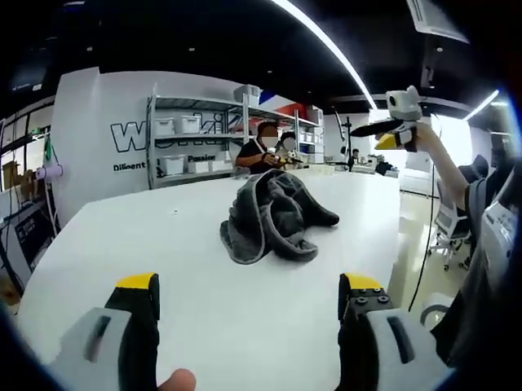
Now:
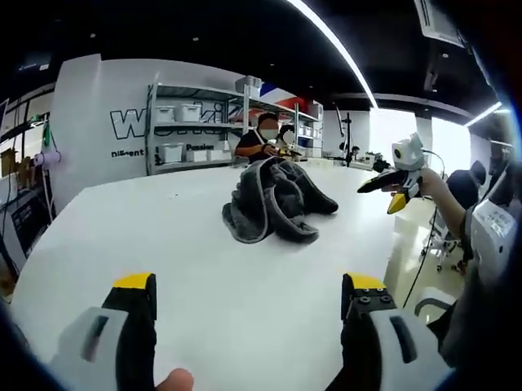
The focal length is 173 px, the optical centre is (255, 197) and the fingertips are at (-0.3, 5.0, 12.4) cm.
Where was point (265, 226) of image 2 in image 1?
[262, 246]
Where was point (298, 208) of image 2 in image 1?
[297, 225]
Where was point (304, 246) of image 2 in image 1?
[303, 264]
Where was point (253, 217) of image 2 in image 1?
[250, 236]
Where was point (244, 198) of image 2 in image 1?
[240, 216]
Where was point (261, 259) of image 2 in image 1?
[258, 278]
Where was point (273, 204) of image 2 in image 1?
[269, 224]
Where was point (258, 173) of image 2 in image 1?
[254, 191]
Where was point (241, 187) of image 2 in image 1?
[237, 205]
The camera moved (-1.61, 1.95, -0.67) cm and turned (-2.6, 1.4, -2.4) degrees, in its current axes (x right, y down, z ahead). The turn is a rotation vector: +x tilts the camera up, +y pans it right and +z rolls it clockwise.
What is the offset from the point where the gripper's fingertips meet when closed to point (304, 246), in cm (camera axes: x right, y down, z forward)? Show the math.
Same point in image 1: (303, 264)
Lens distortion: too large to triangulate
Depth by eye: about 28.8 cm
Right of the camera: about 8.7 cm
Down from the camera: about 8.6 cm
Offset = (right, down, depth) - fingertips = (8.7, 8.6, 28.8) - (-0.3, 5.0, 12.4) = (9.0, 3.6, 16.4) cm
Between the fingers? no
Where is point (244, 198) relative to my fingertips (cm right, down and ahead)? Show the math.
Same point in image 1: (240, 216)
Lens distortion: small
Corrected for the turn = (240, 216) rotated by (2.6, -1.4, 2.4) degrees = (235, 207)
Disparity in x = 235 - 244 = -9 px, too small to triangulate
Depth by eye: about 37.0 cm
Right of the camera = (x - centre x) * depth / focal length = (244 - 255) * 37.0 / 173 = -2.4 cm
Down from the camera = (y - centre y) * depth / focal length = (198 - 197) * 37.0 / 173 = 0.2 cm
Offset = (right, down, depth) - fingertips = (-2.4, 0.2, 37.0) - (-0.3, 5.0, 12.4) = (-2.1, -4.8, 24.6) cm
Between the fingers? no
